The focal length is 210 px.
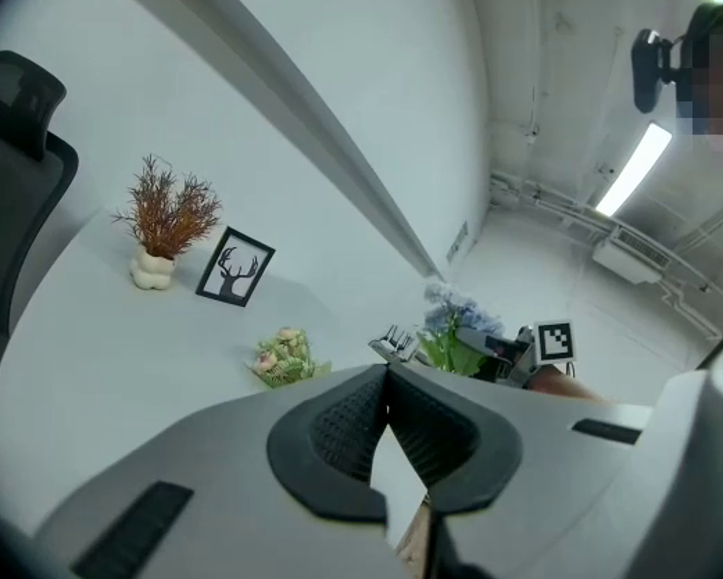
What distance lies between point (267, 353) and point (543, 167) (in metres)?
3.166

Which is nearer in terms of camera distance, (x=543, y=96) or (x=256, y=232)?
(x=256, y=232)

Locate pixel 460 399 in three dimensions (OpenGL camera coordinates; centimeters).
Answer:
(3.7, -4.4, -7.3)

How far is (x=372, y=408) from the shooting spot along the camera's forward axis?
0.097m

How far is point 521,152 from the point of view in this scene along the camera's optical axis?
1655mm

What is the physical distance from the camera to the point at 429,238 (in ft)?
5.851

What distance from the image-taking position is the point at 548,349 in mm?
224

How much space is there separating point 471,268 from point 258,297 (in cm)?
302.9

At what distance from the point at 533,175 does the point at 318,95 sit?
9.445 ft

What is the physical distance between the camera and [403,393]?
0.317 ft

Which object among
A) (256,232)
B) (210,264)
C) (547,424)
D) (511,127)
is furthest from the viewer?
(511,127)

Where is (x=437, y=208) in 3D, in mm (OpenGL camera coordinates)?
(651, 690, -1629)

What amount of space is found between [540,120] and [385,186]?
2004mm

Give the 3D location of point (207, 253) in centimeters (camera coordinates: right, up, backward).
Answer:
(-62.3, 13.0, -74.6)

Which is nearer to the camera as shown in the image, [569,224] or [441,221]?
[441,221]

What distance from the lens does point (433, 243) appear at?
1902mm

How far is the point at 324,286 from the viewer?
137.1 cm

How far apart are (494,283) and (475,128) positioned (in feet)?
7.069

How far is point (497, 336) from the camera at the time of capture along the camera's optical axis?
0.291 m

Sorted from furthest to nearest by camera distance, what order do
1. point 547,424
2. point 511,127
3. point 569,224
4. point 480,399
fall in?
1. point 569,224
2. point 511,127
3. point 480,399
4. point 547,424

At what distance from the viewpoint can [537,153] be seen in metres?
1.617

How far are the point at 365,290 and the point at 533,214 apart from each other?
299.4 cm

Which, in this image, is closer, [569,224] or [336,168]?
[336,168]
